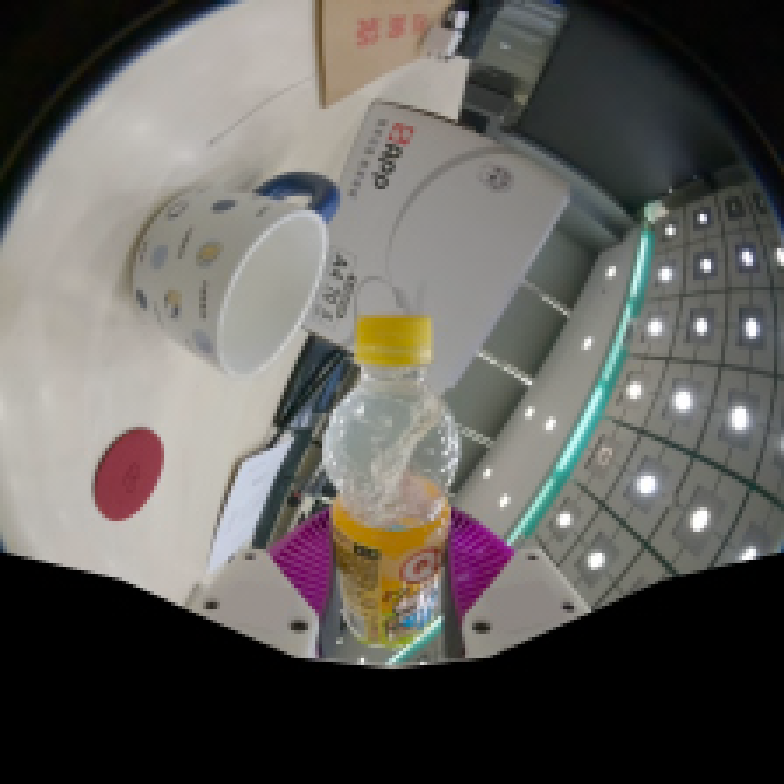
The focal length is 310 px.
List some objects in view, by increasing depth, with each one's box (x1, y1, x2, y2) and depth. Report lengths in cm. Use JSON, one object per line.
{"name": "white mug", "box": [133, 172, 340, 378], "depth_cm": 9.9}
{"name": "white paper box", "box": [304, 102, 570, 392], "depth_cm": 26.9}
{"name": "white paper sheet", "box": [206, 441, 290, 574], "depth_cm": 48.9}

